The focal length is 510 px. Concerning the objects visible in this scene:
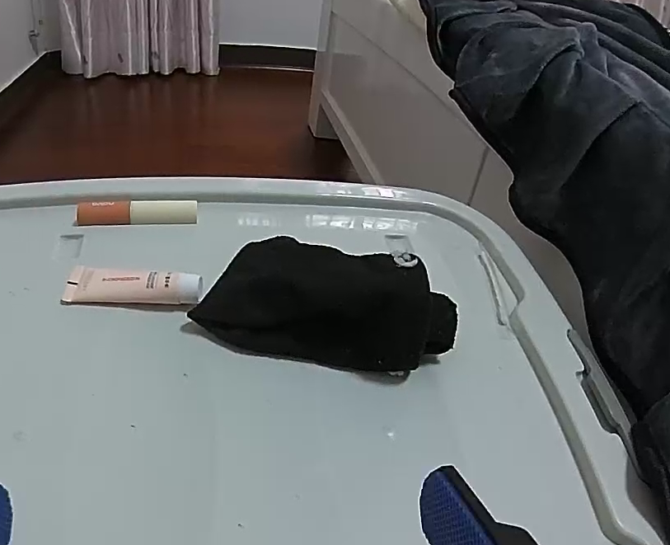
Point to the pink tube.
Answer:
(131,287)

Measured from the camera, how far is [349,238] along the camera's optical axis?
1.166 ft

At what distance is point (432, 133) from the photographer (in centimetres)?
67.7

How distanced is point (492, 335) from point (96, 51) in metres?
1.791

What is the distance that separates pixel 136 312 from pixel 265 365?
0.262 ft

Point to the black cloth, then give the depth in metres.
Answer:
(321, 307), 0.246 metres

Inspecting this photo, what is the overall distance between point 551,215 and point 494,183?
0.493 feet

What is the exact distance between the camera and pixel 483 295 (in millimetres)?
337

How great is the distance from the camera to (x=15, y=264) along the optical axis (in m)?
0.275

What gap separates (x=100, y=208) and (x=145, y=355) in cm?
12.8

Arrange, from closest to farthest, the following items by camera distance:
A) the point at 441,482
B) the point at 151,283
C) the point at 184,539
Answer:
the point at 441,482 → the point at 184,539 → the point at 151,283

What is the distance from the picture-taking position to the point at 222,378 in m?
0.241

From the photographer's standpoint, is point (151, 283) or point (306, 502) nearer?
point (306, 502)

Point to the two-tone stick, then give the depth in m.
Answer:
[135,213], 0.319 m

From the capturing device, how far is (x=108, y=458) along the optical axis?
0.630ft

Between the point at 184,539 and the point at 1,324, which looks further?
the point at 1,324

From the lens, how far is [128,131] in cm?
134.4

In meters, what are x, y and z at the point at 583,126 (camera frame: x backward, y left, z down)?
(-0.341, -0.193, -0.113)

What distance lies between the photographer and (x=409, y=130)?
76.5 cm

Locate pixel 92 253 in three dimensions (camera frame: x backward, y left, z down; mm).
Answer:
(-294, 151, -15)
